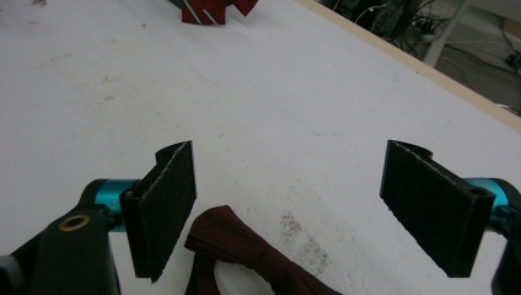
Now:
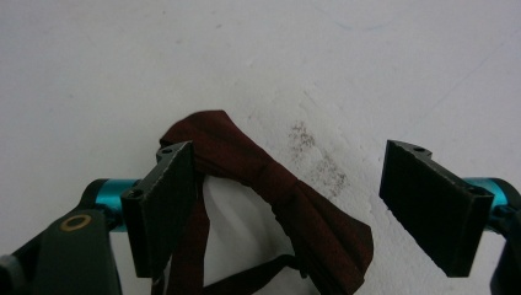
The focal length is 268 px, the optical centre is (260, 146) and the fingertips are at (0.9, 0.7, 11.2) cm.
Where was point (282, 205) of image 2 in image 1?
[279, 284]
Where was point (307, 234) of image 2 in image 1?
out of view
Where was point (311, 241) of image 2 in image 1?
out of view
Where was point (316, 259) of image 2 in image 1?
out of view
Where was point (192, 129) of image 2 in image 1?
[209, 225]
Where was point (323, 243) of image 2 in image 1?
out of view
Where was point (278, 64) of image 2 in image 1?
[268, 165]
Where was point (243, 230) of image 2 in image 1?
out of view
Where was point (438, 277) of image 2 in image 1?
out of view
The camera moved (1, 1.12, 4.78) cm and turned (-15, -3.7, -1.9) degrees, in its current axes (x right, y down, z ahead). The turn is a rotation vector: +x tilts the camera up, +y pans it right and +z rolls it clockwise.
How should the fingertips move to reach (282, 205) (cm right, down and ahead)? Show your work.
Same point in image 1: (279, 284)
Lens distortion: small
Corrected for the turn = (279, 284) rotated by (15, 3.7, 1.9) degrees = (291, 205)
Shift in x = 291 − 282 = 9 px, too small to triangulate
Estimated depth ≈ 11.9 cm
Right of the camera = (x − centre x) × depth / focal length = (282 − 260) × 11.9 / 268 = 1.0 cm
Down from the camera = (y − centre y) × depth / focal length = (205 − 146) × 11.9 / 268 = 2.6 cm
Offset = (right, down, depth) − fingertips = (1.0, 2.6, 11.9) − (0.9, 0.7, 11.2) = (0.1, 1.9, 0.7) cm
Between the fingers? no
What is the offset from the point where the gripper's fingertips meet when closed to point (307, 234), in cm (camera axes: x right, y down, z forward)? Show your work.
Same point in image 1: out of view, so can't triangulate
Estimated depth ≈ 10.6 cm
Right of the camera = (x − centre x) × depth / focal length = (307 − 260) × 10.6 / 268 = 1.9 cm
Down from the camera = (y − centre y) × depth / focal length = (234 − 146) × 10.6 / 268 = 3.5 cm
Offset = (right, down, depth) − fingertips = (1.9, 3.5, 10.6) − (0.9, 0.7, 11.2) = (1.0, 2.8, -0.6) cm
Between the fingers? no
